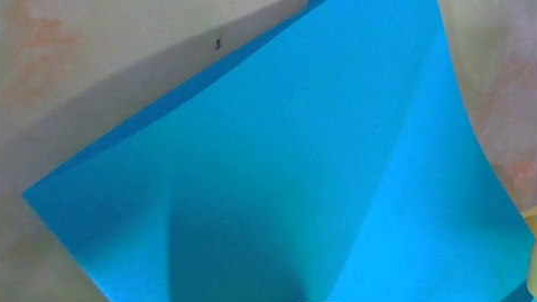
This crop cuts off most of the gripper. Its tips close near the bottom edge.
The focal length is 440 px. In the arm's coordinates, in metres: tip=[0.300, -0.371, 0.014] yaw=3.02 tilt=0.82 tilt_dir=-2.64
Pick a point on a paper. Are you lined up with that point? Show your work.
Paper: at (315, 170)
Spot straight below the gripper: (314, 299)
Error right in the picture ≈ -0.004 m
Error up in the picture ≈ 0.029 m
Picture right, in the arm's axes = (cos(yaw), sin(yaw)) = (cos(3.02), sin(3.02)) = (-0.993, 0.121)
Picture up, in the arm's axes = (-sin(yaw), cos(yaw)) = (-0.121, -0.993)
Move = error right × picture right + error up × picture up = -0.004 × (-0.993, 0.121) + 0.029 × (-0.121, -0.993) = (0.000, -0.029) m
New position = tip + move = (0.300, -0.371) + (0.000, -0.029) = (0.300, -0.400) m
Length of the move = √(0.000² + (-0.029)²) = 0.029 m
Lined up (within 0.02 m)? 0.029 ≥ 0.02, so no
